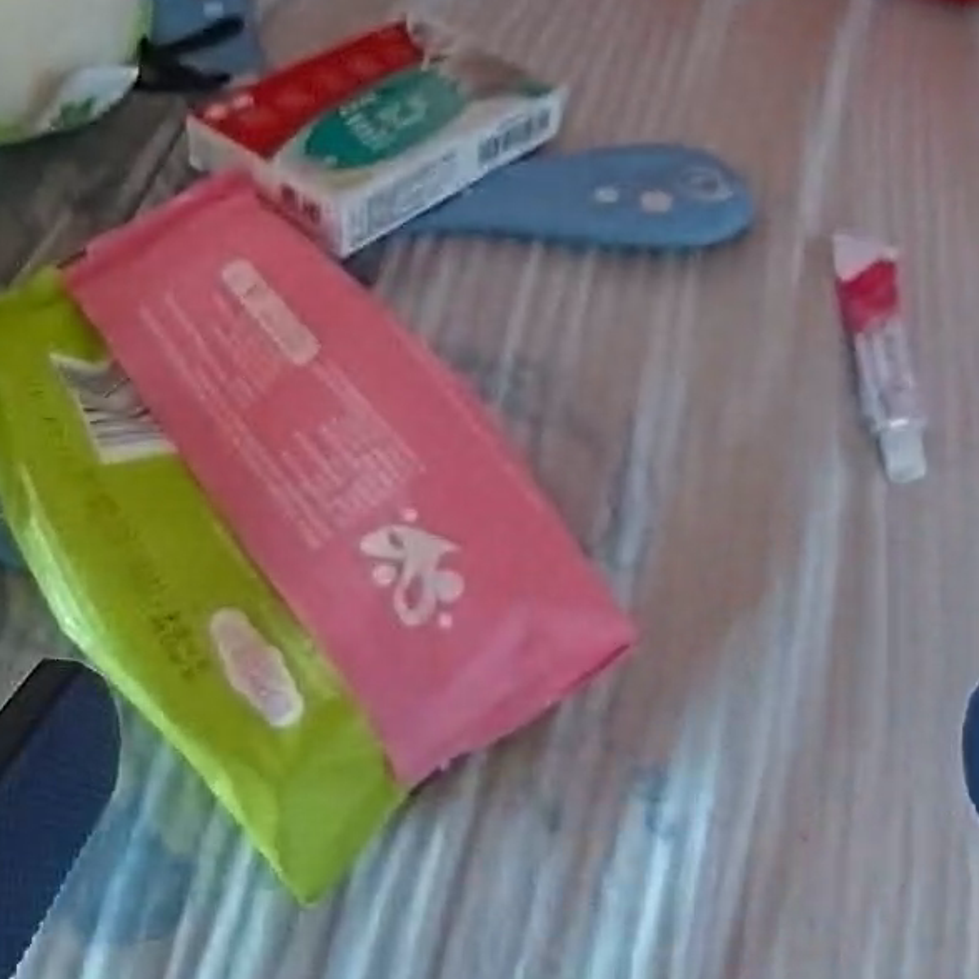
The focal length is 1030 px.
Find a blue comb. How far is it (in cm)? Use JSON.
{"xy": [631, 200], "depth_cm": 31.8}
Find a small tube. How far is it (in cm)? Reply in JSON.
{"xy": [876, 353], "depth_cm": 29.9}
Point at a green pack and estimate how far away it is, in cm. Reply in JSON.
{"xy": [165, 583], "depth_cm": 20.4}
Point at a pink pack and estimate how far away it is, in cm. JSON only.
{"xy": [348, 467], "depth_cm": 22.9}
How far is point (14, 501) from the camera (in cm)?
21.4
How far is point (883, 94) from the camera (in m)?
0.392
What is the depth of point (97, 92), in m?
0.278
